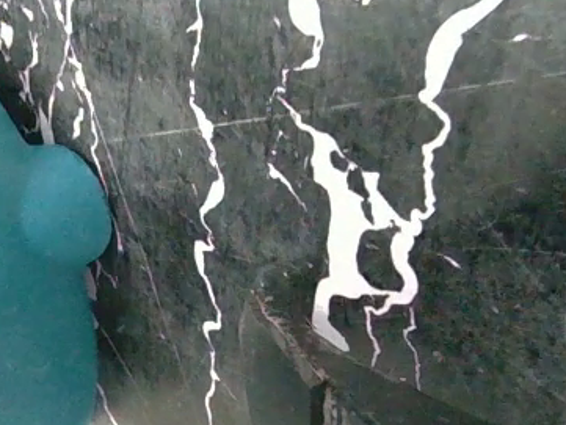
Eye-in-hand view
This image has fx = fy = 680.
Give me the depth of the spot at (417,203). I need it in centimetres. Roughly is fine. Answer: 12 cm
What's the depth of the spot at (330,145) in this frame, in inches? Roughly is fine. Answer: 5 in
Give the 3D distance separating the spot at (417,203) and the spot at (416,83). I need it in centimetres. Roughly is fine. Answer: 2 cm
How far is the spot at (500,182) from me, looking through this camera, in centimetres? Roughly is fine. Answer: 11 cm
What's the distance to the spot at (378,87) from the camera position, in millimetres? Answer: 118 mm
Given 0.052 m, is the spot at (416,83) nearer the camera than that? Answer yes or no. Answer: no
